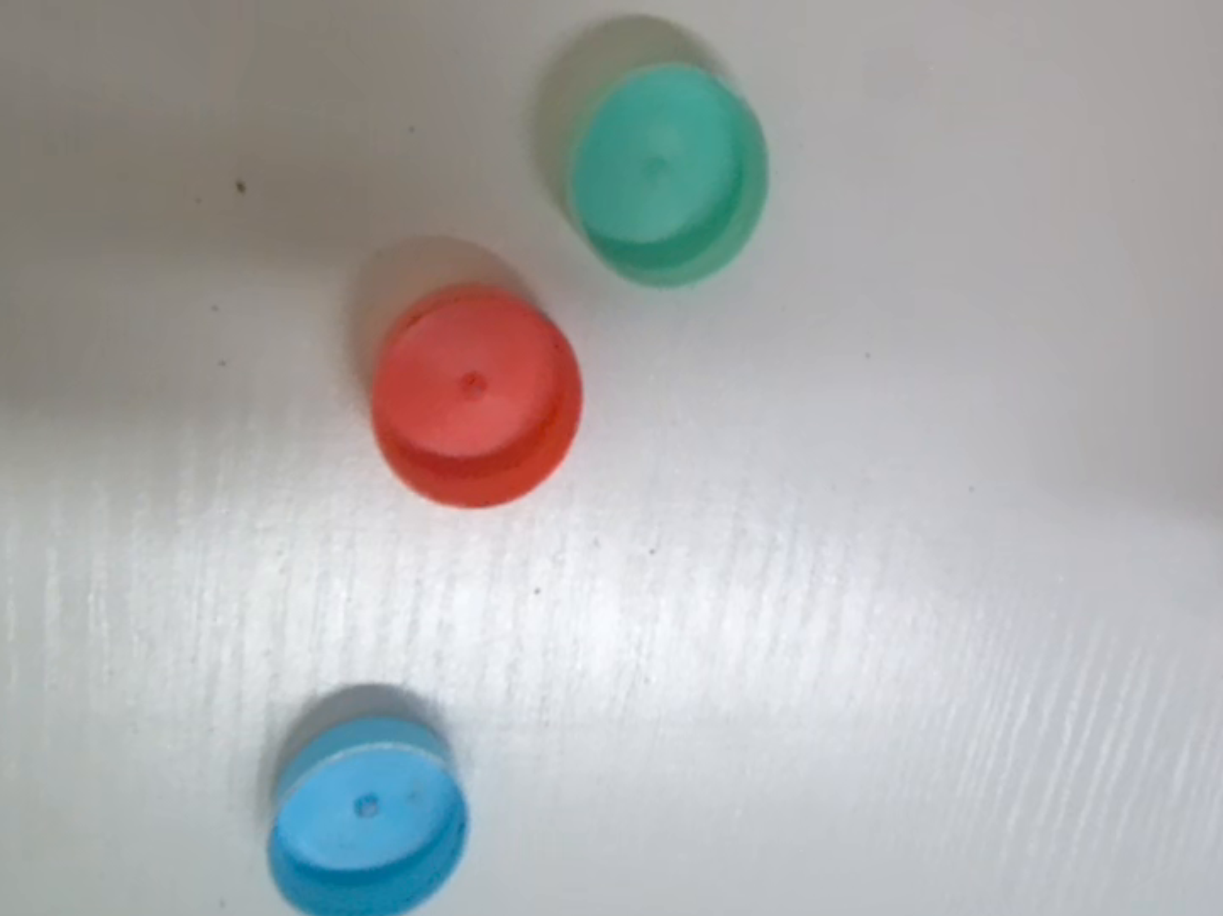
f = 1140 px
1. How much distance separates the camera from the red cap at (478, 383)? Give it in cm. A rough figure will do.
15 cm.
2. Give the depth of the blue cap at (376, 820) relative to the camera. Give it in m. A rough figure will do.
0.16 m.
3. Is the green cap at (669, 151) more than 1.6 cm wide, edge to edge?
Yes.
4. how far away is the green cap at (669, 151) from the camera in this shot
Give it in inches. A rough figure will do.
6 in.
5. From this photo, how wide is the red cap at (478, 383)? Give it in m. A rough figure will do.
0.03 m.
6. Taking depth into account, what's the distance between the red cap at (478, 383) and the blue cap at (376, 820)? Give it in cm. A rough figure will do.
6 cm.
